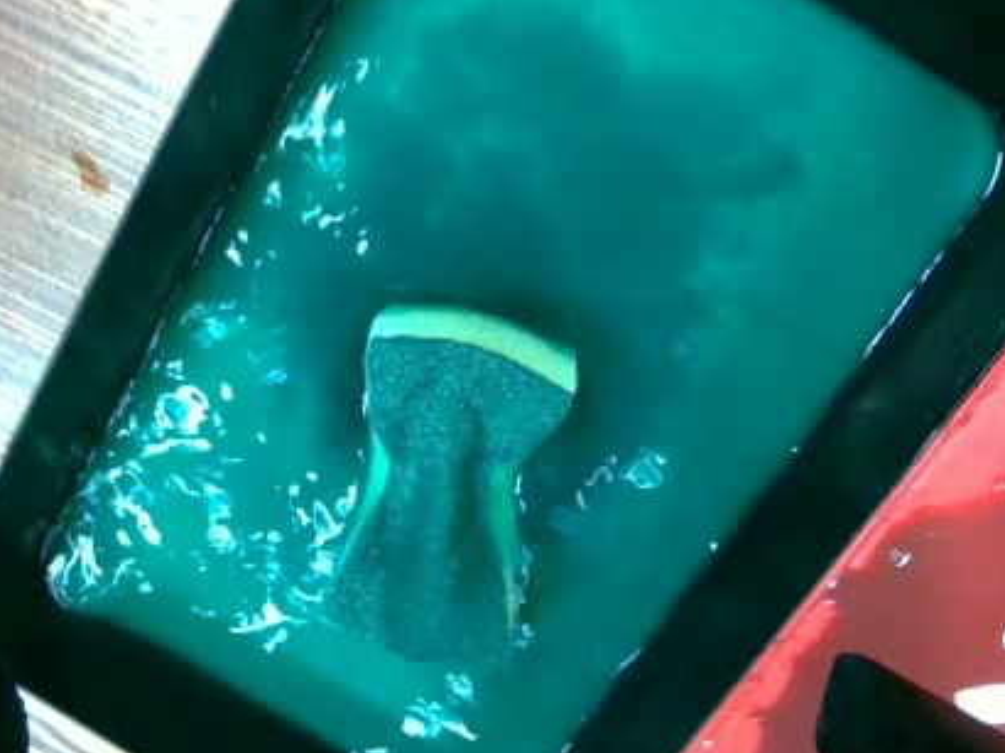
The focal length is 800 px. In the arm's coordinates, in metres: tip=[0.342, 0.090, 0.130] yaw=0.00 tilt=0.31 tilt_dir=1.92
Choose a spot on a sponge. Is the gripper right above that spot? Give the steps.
Sponge: pixel (469, 381)
Spot straight below the gripper: (470, 475)
Error right in the image ≈ -0.001 m
Error up in the image ≈ 0.026 m
Image right, in the arm's axes = (cos(yaw), sin(yaw)) = (cos(0.00), sin(0.00)) = (1.000, 0.000)
Image up, in the arm's axes = (-sin(yaw), cos(yaw)) = (0.000, 1.000)
Move = error right × image right + error up × image up = -0.001 × (1.000, 0.000) + 0.026 × (0.000, 1.000) = (-0.001, 0.026) m
Goal = tip + move = (0.342, 0.090) + (-0.001, 0.026) = (0.341, 0.116) m
Length of the move = √((-0.001)² + 0.026²) = 0.026 m
Lined up (within 0.02 m)? 0.026 ≥ 0.02, so no
